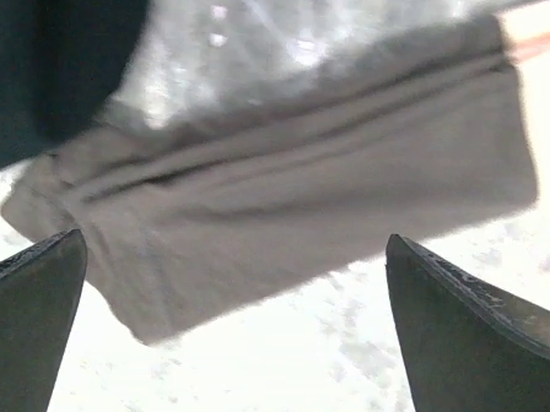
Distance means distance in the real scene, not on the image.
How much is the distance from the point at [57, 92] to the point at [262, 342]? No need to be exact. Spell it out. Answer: six inches
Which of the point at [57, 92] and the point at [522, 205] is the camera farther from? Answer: the point at [522, 205]
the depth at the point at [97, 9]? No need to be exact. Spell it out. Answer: seven inches
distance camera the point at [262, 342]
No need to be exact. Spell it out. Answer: eleven inches
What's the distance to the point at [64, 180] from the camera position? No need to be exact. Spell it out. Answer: nine inches
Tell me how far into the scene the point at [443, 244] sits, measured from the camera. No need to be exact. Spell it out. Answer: ten inches
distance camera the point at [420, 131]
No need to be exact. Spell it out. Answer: nine inches
